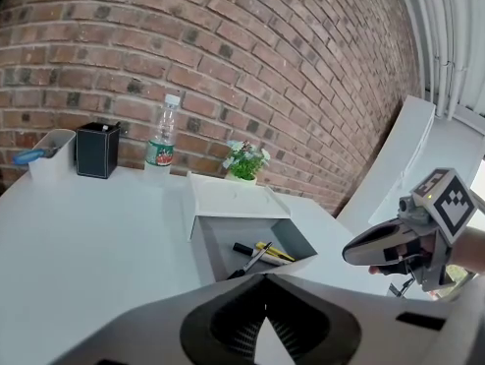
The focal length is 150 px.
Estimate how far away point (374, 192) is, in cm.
105.3
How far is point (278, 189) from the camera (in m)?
0.76
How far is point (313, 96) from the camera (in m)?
0.54
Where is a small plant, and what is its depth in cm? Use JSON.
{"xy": [246, 160], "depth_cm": 43.5}
